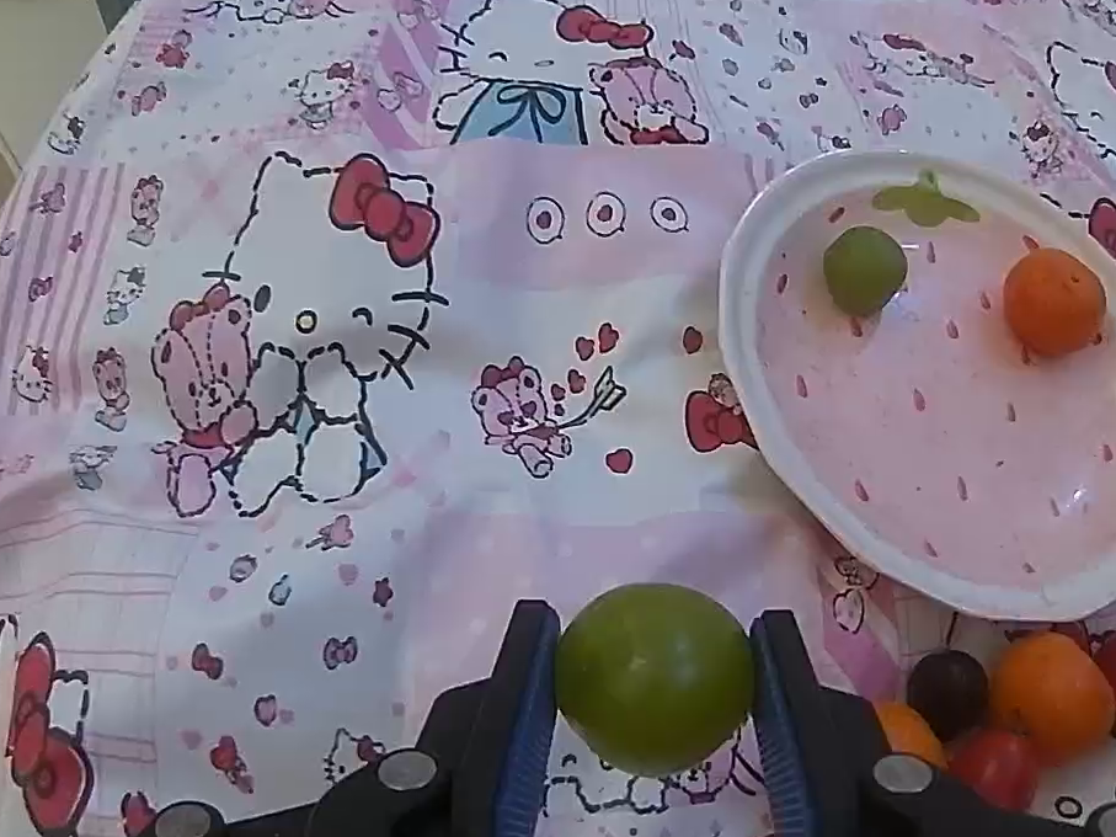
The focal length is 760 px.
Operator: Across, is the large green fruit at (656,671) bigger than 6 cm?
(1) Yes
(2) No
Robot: 2
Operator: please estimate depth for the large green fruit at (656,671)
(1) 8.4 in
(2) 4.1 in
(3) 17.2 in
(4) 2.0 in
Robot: 2
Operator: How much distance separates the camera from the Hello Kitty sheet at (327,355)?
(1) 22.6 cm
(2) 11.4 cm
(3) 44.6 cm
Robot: 1
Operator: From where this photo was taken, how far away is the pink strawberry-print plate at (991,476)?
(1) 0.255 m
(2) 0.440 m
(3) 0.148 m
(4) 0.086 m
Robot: 1
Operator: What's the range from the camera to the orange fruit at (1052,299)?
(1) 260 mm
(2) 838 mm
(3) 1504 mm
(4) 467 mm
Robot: 1
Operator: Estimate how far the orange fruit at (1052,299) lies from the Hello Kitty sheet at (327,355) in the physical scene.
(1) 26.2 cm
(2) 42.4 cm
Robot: 1
